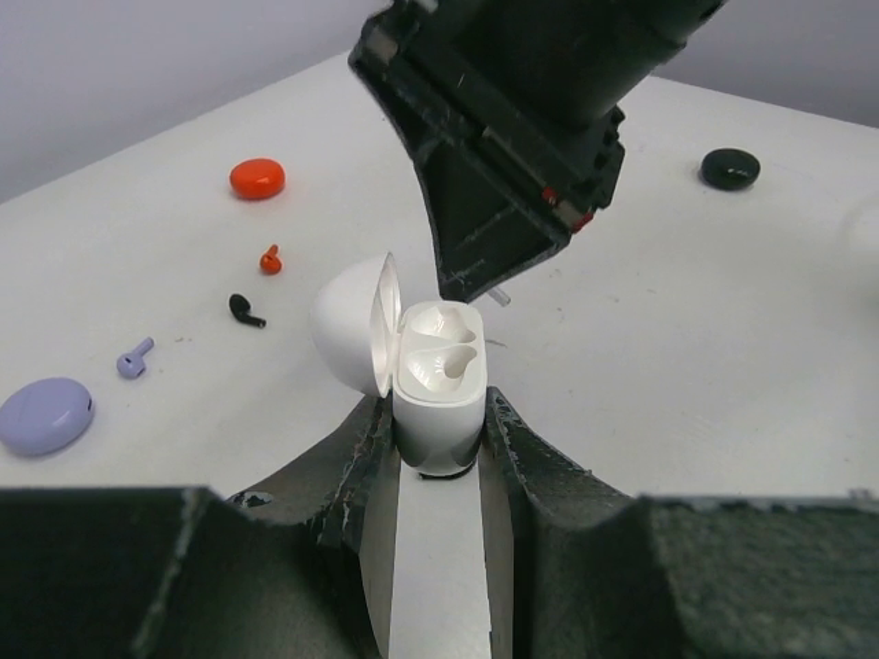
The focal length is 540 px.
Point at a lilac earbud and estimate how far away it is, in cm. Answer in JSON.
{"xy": [129, 364], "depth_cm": 34.4}
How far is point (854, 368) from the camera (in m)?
0.341
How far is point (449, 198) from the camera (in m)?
0.215
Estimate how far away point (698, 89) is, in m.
0.626
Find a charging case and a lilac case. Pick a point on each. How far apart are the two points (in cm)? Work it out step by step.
Charging case: pixel (422, 353), depth ≈ 12.2 cm
Lilac case: pixel (47, 412), depth ≈ 30.9 cm
Gap in the image plane ≈ 22.7 cm
Depth gap = 30.9 − 12.2 = 18.7 cm
Straight-line distance = √(gap in the image plane² + depth gap²) = √(22.7² + 18.7²) = 29.4 cm
